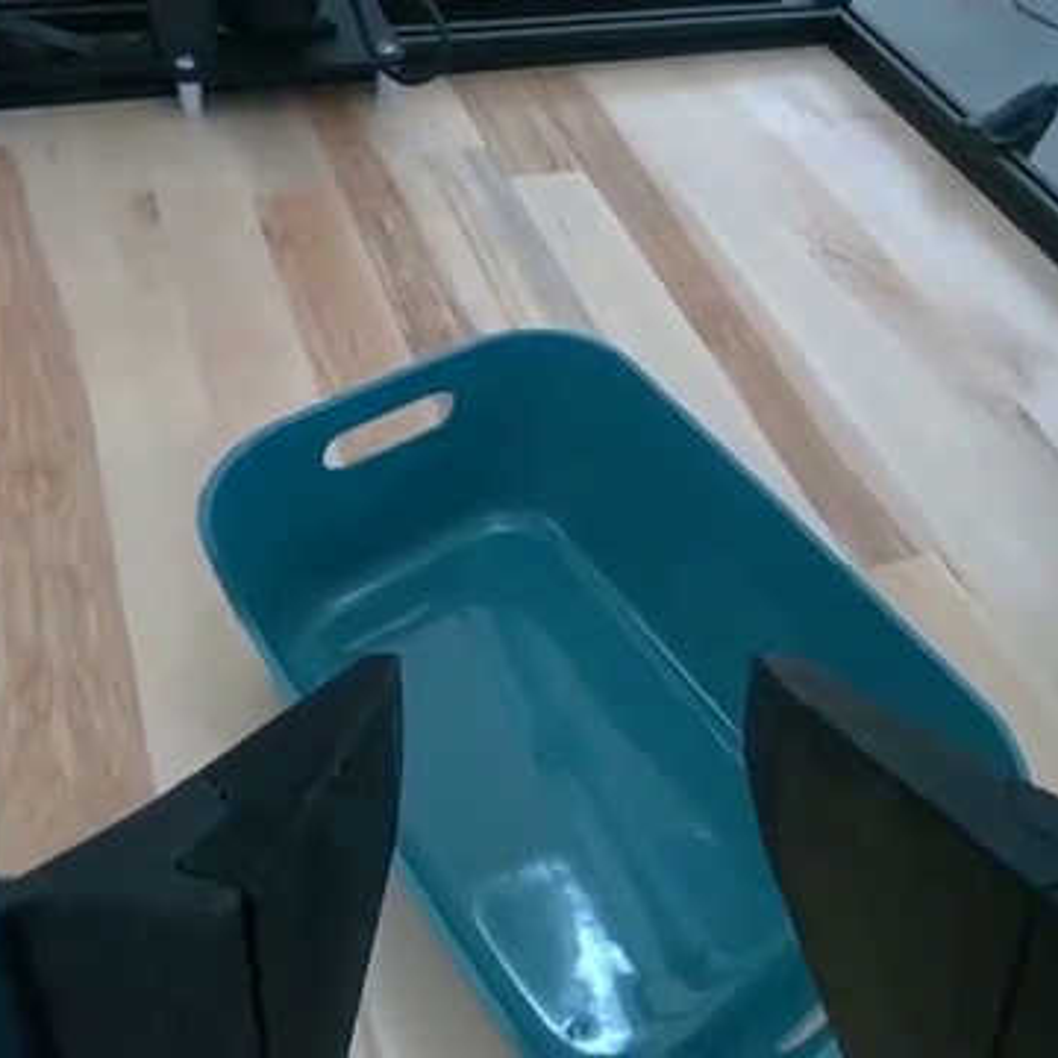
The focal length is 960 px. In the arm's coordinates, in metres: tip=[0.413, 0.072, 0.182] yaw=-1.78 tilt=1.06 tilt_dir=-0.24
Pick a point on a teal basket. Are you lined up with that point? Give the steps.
Teal basket: at (551, 548)
Where the gripper would land if lowered vertically: (498, 1003)
Error right in the picture ≈ 0.023 m
Error up in the picture ≈ 0.167 m
Picture right, in the arm's axes = (cos(yaw), sin(yaw)) = (cos(-1.78), sin(-1.78)) = (-0.208, -0.978)
Picture up, in the arm's axes = (-sin(yaw), cos(yaw)) = (0.978, -0.208)
Move = error right × picture right + error up × picture up = 0.023 × (-0.208, -0.978) + 0.167 × (0.978, -0.208) = (0.159, -0.057) m
Target = tip + move = (0.413, 0.072) + (0.159, -0.057) = (0.572, 0.015) m
Length of the move = √(0.159² + (-0.057)²) = 0.169 m
Lined up (within 0.02 m)? 0.169 ≥ 0.02, so no
